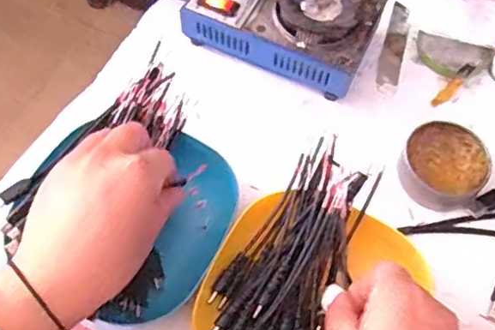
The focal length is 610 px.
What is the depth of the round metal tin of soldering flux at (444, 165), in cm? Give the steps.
Opposite edges: (397, 165), (491, 165)
True span ≈ 7.2 cm
Apparent span = 491 - 397 = 94 px
Distance = focal length × true span / apparent span = 610 × 7.2 / 94 = 46.7 cm
